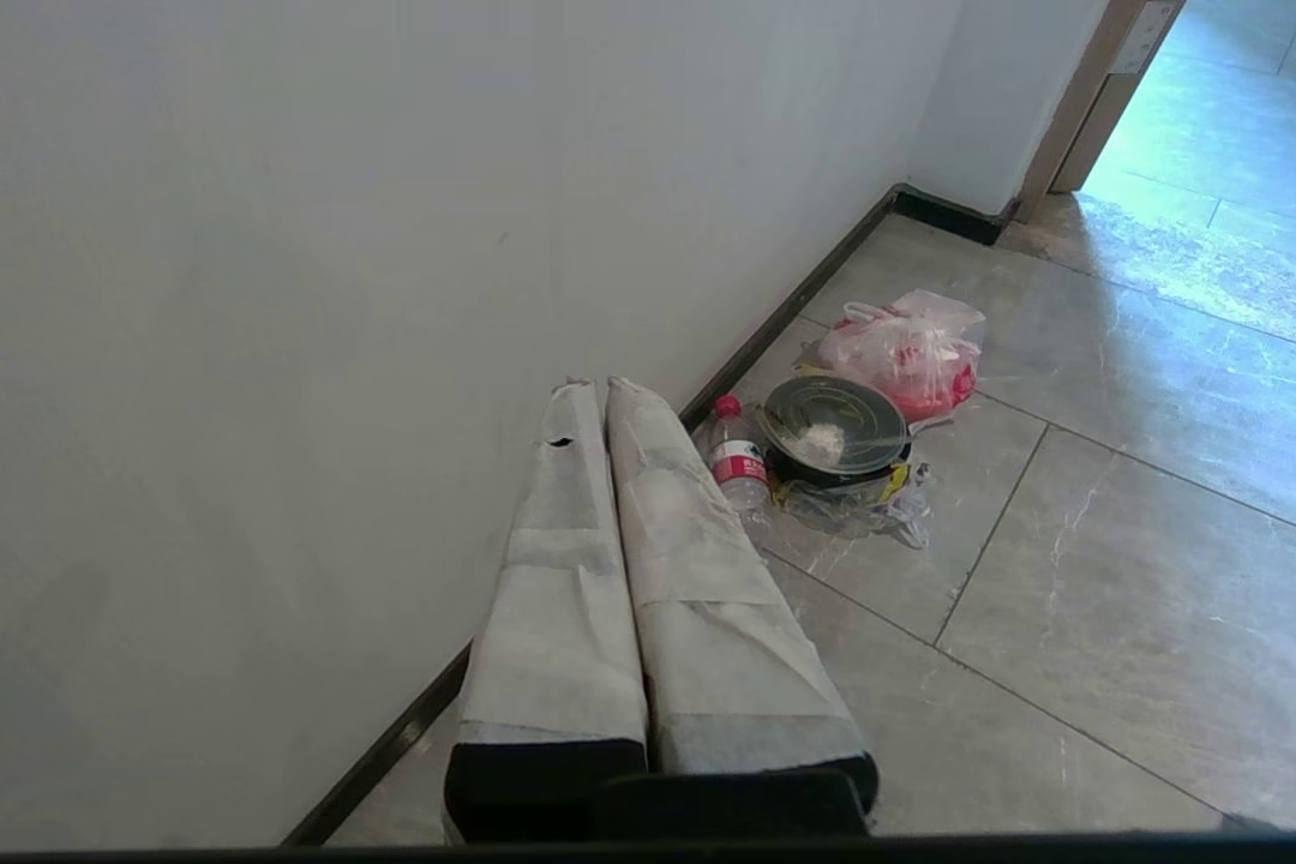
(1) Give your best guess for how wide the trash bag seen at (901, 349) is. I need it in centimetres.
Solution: 19.2
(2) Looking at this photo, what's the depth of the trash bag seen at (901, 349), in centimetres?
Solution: 99.7
